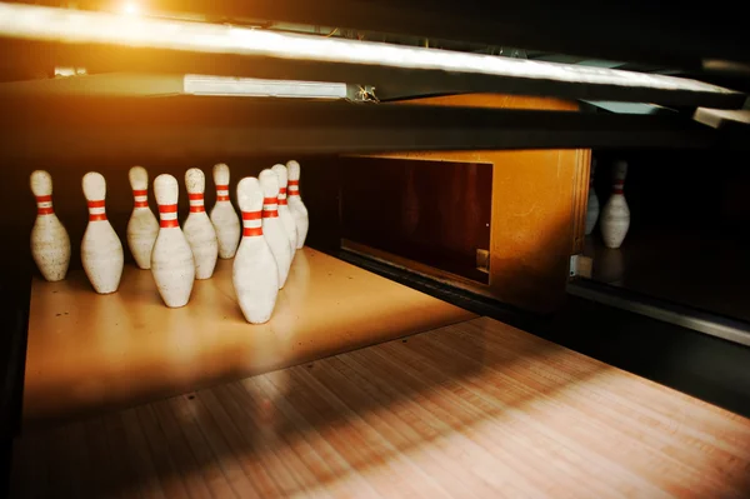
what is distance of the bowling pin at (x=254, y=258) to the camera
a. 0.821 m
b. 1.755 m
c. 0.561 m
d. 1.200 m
b
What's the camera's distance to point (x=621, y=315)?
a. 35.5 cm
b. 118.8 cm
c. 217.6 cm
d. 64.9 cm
c
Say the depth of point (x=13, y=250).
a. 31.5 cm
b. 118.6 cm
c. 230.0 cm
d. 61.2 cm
c
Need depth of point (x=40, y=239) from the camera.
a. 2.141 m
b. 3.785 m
a
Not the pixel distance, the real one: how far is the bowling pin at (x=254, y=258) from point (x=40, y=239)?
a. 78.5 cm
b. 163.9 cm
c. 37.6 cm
a
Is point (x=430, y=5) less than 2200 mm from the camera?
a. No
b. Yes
b
